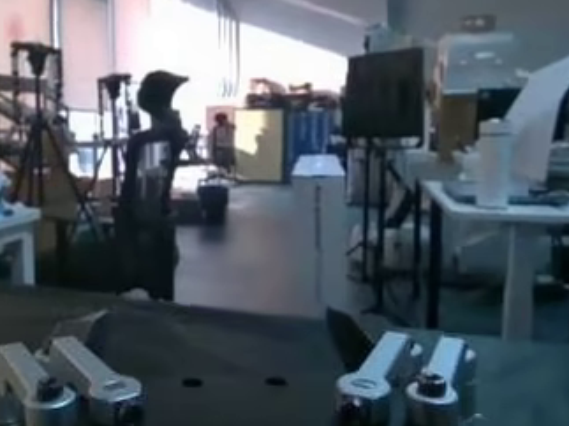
> Camera distance of pixel 411,220 (m)?
4.15 metres.
> I'd like the distance from the camera to pixel 249,145. Answer in m.
6.93 metres.
> Which is nearest the camera out of pixel 543,125 and pixel 265,259?
Pixel 543,125.
> From the camera, how far is pixel 494,185 (m)?
1.38 metres.
> pixel 453,308 vs pixel 184,367, which is further away
Pixel 453,308.
> how far between pixel 411,220 and pixel 453,308
Answer in m.
1.10 metres.
> Find the distance between pixel 543,125 and pixel 494,185. Answer in m.
1.04 metres.
> Between pixel 265,259 and pixel 249,145, what's the distance (m)?
3.07 metres.
